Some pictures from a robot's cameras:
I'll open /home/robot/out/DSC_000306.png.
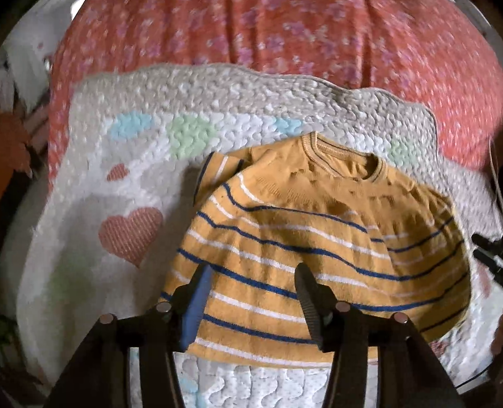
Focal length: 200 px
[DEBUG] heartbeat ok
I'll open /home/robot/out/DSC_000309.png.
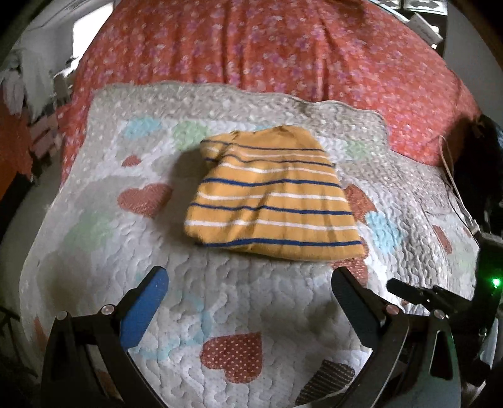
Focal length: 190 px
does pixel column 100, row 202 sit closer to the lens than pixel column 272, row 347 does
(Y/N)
N

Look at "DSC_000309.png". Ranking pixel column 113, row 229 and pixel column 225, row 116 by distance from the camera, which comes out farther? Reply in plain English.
I'd go with pixel column 225, row 116.

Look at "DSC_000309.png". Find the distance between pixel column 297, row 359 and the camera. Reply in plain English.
Roughly 138 mm from the viewpoint.

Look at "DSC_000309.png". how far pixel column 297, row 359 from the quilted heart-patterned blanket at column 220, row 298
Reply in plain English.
Around 97 mm.

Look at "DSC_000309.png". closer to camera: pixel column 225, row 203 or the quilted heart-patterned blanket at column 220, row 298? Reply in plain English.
Looks like the quilted heart-patterned blanket at column 220, row 298.

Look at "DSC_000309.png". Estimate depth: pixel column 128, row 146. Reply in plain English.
Roughly 348 mm.

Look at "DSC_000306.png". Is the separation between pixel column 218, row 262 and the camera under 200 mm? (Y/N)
Y

